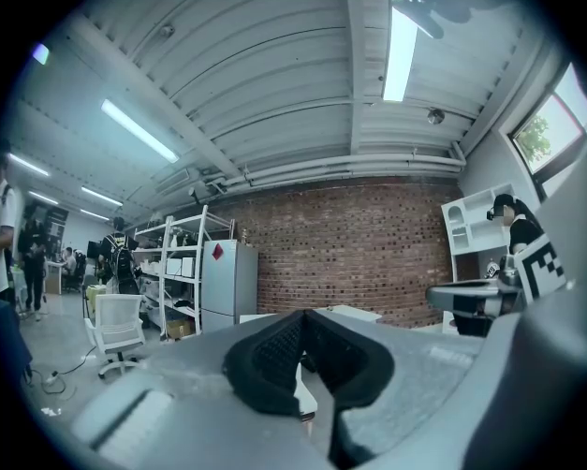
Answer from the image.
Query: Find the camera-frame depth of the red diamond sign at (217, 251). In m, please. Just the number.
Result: 1.49
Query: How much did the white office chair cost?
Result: Can't tell from the photo.
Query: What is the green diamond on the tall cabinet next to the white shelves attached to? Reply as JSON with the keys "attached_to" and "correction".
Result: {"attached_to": "the front of the tall cabinet", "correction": "the diamond is red, not green"}
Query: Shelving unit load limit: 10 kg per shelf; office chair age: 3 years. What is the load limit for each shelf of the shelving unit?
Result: 10 kg per shelf
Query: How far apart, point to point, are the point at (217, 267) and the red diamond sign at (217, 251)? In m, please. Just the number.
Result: 0.18
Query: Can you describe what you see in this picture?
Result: A wide fisheye view past a dark gripper shows a workshop-like room with a brick wall, white shelving, an office chair, a tall cabinet, and several people under a white ceiling with strip lights.
